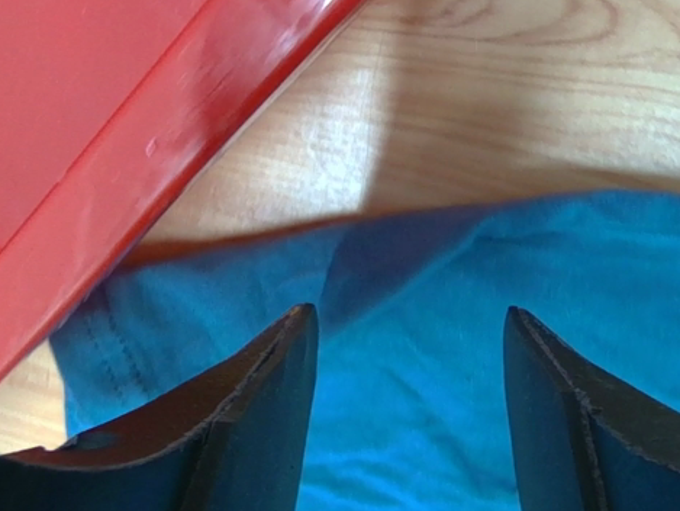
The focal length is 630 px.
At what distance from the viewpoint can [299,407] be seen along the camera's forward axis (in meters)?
0.124

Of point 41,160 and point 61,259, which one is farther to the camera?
point 41,160

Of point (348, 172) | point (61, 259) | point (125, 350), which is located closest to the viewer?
point (61, 259)

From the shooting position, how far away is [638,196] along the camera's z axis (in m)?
0.151

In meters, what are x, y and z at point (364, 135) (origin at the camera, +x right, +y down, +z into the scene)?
(0.007, -0.031, 0.164)

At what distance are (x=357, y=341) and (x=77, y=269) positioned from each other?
0.099 m

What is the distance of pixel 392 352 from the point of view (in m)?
0.187

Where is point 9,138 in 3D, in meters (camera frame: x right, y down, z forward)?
(-0.092, -0.033, 0.186)

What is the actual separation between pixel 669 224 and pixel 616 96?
0.036 meters

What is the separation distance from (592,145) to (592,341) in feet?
0.184

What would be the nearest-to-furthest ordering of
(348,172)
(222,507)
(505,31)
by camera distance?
(222,507)
(505,31)
(348,172)

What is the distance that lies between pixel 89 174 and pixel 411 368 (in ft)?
0.386

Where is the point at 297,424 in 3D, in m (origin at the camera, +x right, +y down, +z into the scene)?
(-0.008, 0.033, 0.124)

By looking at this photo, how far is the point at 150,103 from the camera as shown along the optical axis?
89mm

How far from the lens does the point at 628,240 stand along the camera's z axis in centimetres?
15.6

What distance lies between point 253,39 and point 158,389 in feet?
0.474

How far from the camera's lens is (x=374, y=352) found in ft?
0.616

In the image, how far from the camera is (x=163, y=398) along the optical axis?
3.71 inches

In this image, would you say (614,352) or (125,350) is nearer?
(614,352)

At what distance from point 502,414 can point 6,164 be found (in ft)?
0.532

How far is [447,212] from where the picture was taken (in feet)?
0.544

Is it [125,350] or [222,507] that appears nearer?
[222,507]

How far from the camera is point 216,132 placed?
0.088 meters
